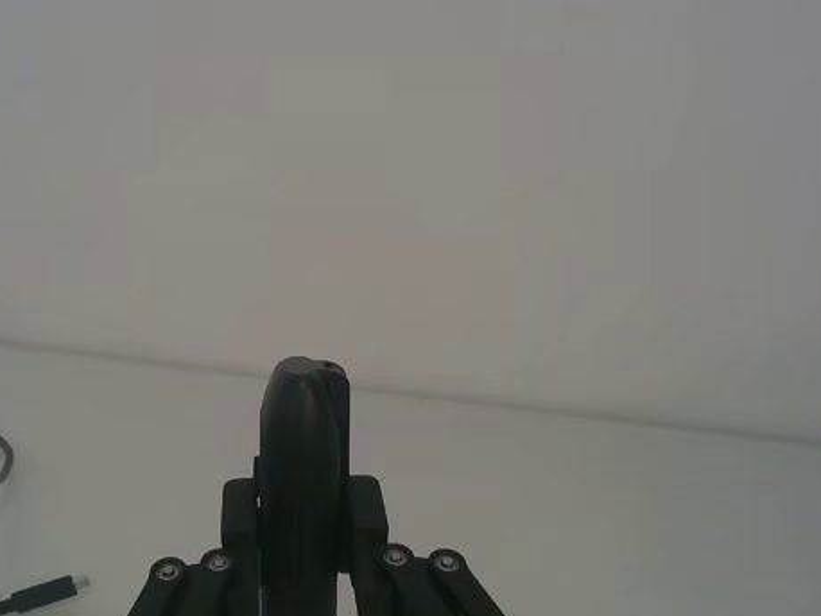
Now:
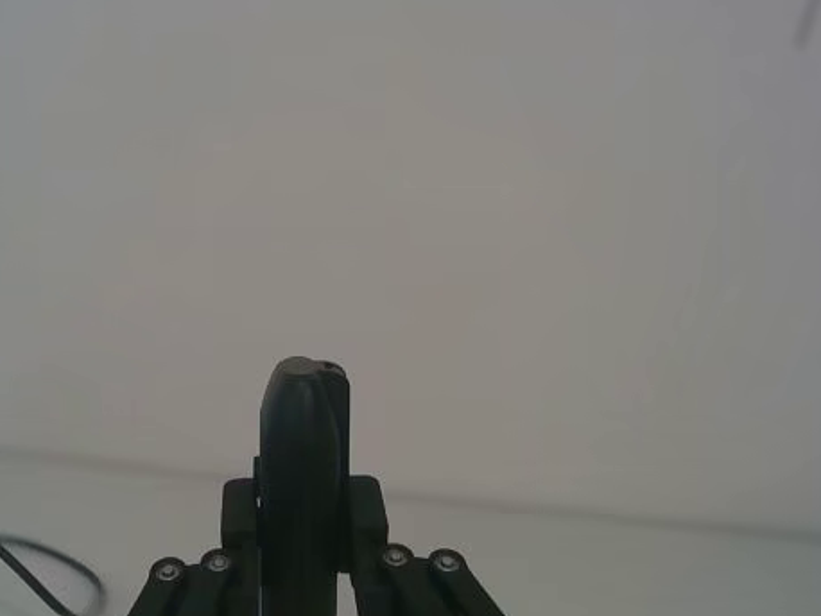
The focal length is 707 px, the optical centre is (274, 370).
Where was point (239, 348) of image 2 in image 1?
[167, 222]
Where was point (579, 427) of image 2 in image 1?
[499, 319]
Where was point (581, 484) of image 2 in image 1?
[496, 377]
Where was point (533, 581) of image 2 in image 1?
[442, 461]
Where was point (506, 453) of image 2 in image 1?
[427, 344]
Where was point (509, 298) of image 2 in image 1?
[443, 183]
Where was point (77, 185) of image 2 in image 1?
[0, 32]
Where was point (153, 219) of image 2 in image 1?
[81, 76]
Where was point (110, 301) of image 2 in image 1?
[33, 165]
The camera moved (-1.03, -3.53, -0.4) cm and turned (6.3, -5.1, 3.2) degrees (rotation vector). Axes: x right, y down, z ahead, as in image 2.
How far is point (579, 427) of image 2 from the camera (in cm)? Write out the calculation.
Same point in image 1: (499, 319)
Lens distortion: small
Corrected for the turn = (499, 319) rotated by (-6.3, 5.1, -3.2) degrees = (569, 382)
Parallax in y = 382 - 427 = -45 px
Pixels from centre = 382 - 370 = 12 px
Depth = (focal length × move down - pixels from centre × move ahead) / parallax = (707 × (-3.53) - 12 × (-0.4)) / (-45) = (-2495.71 - (-4.8)) / (-45) = -2490.91 / (-45) = 55.4 cm
